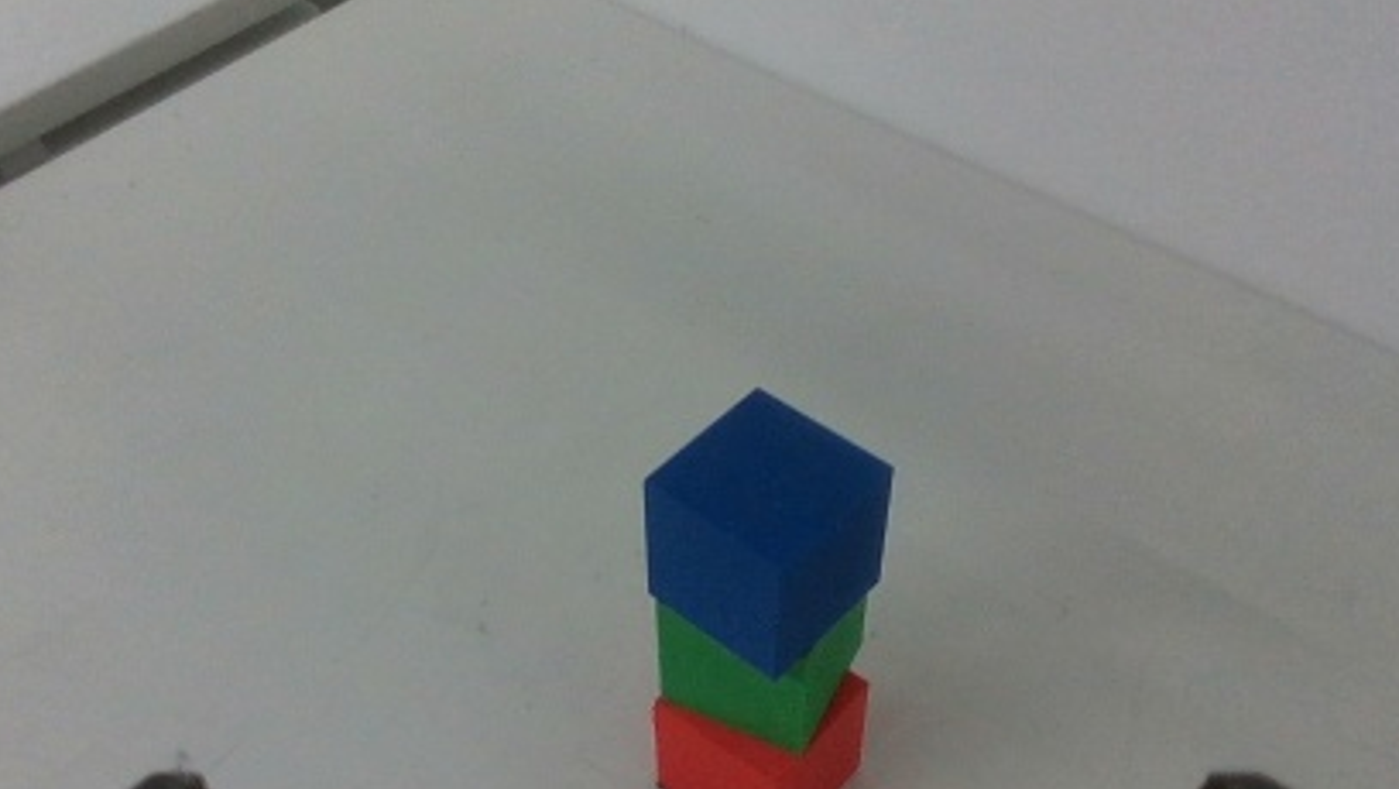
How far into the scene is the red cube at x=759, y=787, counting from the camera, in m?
0.485

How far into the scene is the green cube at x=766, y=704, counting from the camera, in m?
0.464

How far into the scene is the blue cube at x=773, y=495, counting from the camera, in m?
0.416

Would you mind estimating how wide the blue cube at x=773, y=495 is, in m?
0.067

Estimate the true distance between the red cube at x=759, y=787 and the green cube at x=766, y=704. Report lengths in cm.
3.6

